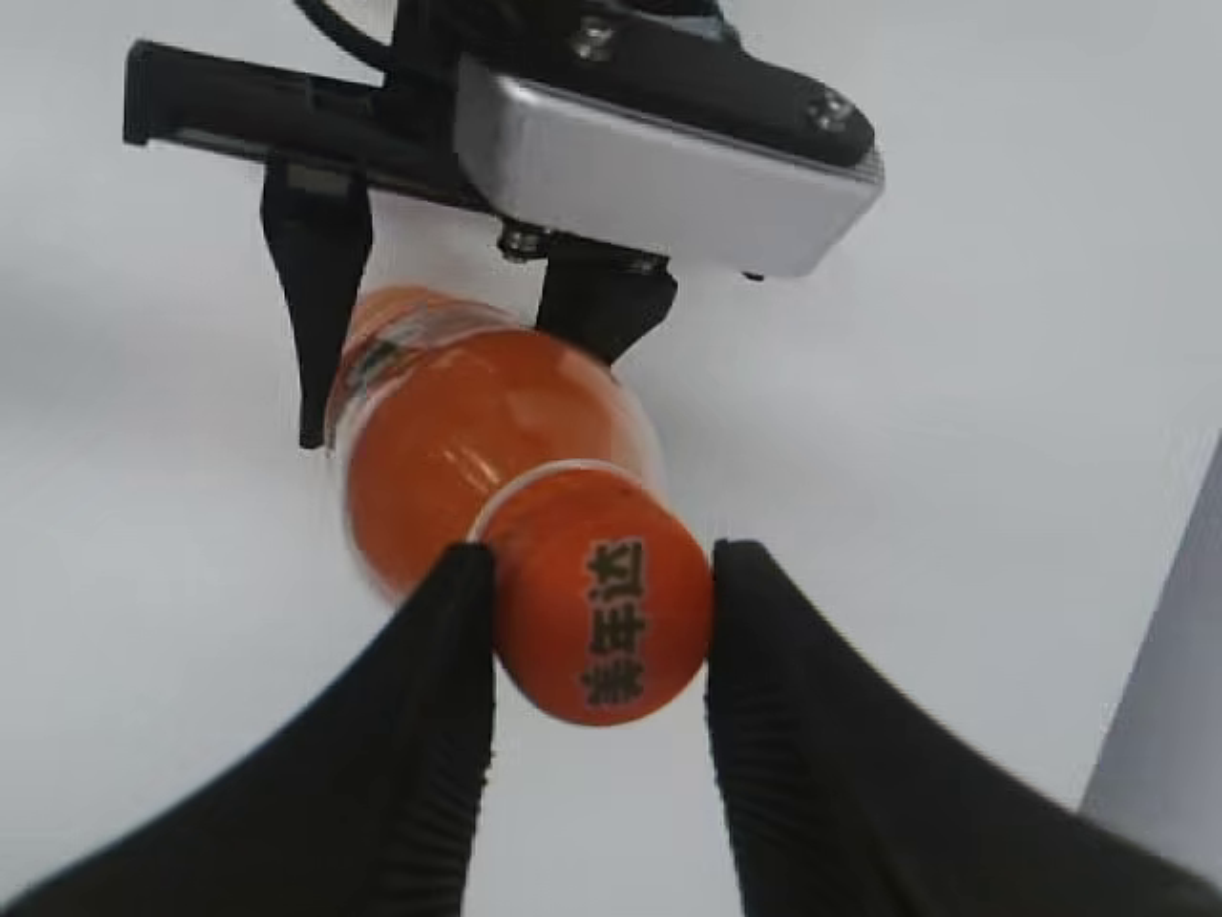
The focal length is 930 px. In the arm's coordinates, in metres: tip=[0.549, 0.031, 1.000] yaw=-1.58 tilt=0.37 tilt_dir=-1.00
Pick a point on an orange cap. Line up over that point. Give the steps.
Orange cap: pixel (602, 612)
Where the gripper would land: (606, 620)
Error right in the picture ≈ -0.004 m
Error up in the picture ≈ 0.006 m
Picture right, in the arm's axes = (cos(yaw), sin(yaw)) = (cos(-1.58), sin(-1.58)) = (-0.009, -1.000)
Picture up, in the arm's axes = (-sin(yaw), cos(yaw)) = (1.000, -0.009)
Move = error right × picture right + error up × picture up = -0.004 × (-0.009, -1.000) + 0.006 × (1.000, -0.009) = (0.006, 0.004) m
Target = tip + move = (0.549, 0.031) + (0.006, 0.004) = (0.555, 0.035) m
Length of the move = √(0.006² + 0.004²) = 0.007 m
Lined up to begin with (within 0.02 m)? 0.007 < 0.02, so yes
